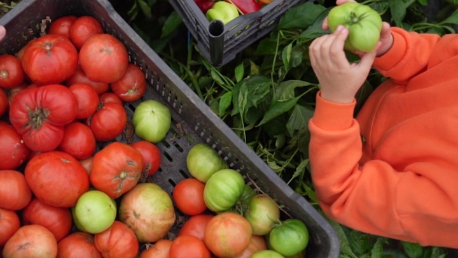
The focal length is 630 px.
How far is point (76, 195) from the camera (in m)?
0.809
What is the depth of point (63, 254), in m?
0.812
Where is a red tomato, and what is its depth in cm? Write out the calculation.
Position in the image: (42, 114)
Edge pixels: (23, 142), (67, 87)
Span in pixels = √((67 - 23)² + (142 - 87)²) = 70 px
True span ≈ 9.1 cm
Distance = focal length · true span / span in pixels = 630 · 9.1 / 70 = 81.9 cm
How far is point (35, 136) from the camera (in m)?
0.815
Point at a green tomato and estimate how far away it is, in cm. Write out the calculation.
Position in the image: (357, 25)
Edge pixels: (336, 6), (376, 42)
Span in pixels = √((376 - 336)² + (42 - 6)²) = 54 px
True span ≈ 6.3 cm
Distance = focal length · true span / span in pixels = 630 · 6.3 / 54 = 73.5 cm
